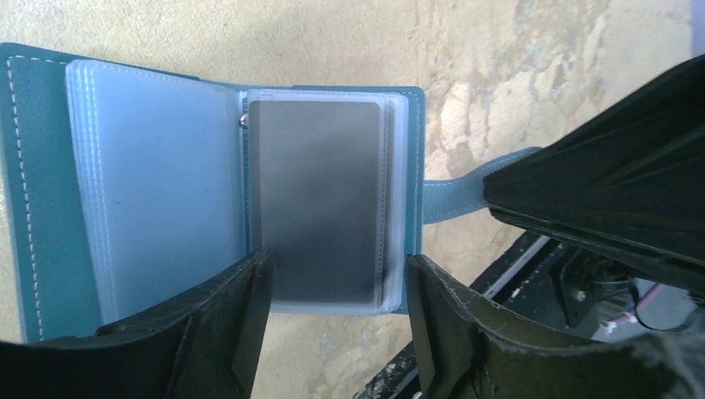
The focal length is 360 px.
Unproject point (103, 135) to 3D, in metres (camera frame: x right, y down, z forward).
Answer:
(-0.069, -0.018, 0.097)

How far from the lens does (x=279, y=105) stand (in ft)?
0.476

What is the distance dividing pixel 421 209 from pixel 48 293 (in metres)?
0.130

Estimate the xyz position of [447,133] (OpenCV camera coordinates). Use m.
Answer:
(0.057, -0.043, 0.226)

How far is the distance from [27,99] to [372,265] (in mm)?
124

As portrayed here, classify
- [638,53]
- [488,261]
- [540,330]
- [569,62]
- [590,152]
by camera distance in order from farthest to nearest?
1. [638,53]
2. [569,62]
3. [488,261]
4. [590,152]
5. [540,330]

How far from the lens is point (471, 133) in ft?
0.782

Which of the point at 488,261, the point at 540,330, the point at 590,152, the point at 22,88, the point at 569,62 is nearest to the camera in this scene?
the point at 540,330

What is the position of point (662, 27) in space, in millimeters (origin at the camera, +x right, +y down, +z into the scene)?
(319, -182, 371)

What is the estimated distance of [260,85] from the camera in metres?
0.160

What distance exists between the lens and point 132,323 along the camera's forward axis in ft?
0.245

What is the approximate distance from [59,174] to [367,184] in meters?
0.102

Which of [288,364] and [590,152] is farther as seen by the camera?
[288,364]

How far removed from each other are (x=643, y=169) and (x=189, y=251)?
0.501 ft

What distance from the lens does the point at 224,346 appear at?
3.68 inches

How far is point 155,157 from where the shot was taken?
11.2cm

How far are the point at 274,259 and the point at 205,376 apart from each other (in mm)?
70

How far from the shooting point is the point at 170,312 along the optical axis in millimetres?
82

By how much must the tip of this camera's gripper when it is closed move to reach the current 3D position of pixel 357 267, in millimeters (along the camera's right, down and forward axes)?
(7, 4, 5)

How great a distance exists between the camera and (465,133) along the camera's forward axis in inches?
9.25

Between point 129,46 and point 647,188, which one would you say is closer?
point 647,188

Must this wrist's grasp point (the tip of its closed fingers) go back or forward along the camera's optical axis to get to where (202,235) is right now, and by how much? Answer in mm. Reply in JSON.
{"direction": "back", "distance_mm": 18}

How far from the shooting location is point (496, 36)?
0.239 meters

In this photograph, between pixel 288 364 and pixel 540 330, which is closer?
pixel 540 330

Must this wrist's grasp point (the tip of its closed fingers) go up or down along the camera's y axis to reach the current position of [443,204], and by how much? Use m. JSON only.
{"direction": "up", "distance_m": 0.023}

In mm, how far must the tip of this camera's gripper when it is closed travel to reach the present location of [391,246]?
23

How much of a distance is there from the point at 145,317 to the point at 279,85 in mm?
118
